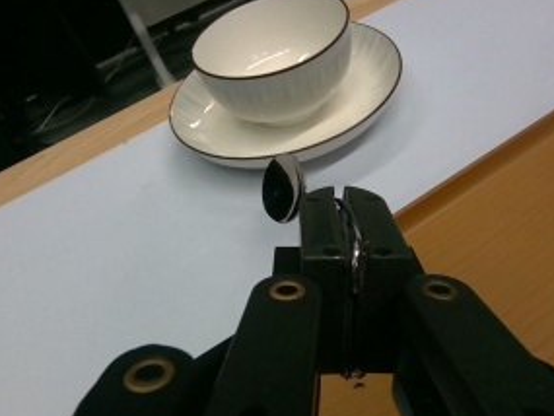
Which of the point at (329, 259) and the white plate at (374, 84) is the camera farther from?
the white plate at (374, 84)
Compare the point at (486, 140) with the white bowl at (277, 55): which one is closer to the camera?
the point at (486, 140)
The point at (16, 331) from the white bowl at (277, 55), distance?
approx. 26.8 cm
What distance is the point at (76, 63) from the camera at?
approx. 153.1 cm
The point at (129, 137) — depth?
approx. 42.4 cm
